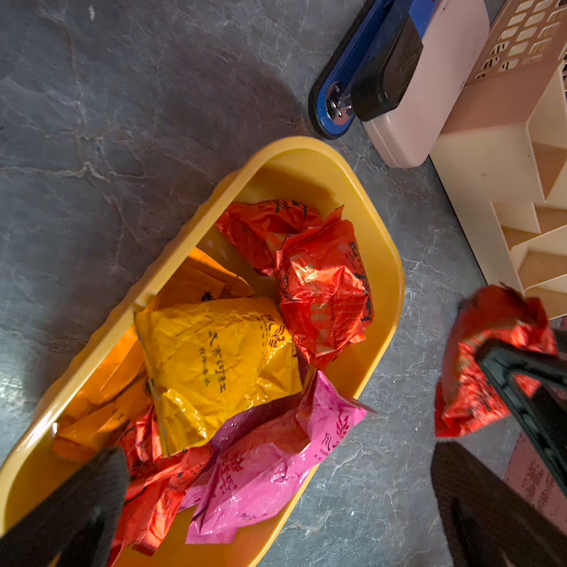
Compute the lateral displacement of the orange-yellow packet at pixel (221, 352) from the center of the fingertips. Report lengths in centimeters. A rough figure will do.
Left 3 cm
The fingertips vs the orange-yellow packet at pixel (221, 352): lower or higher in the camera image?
Lower
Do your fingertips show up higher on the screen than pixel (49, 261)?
No
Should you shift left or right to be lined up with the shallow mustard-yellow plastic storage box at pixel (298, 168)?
Right
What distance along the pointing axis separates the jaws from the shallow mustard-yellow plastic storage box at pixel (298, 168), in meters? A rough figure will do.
0.15 m
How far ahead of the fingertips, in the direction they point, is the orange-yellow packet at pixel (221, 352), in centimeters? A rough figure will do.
6 cm
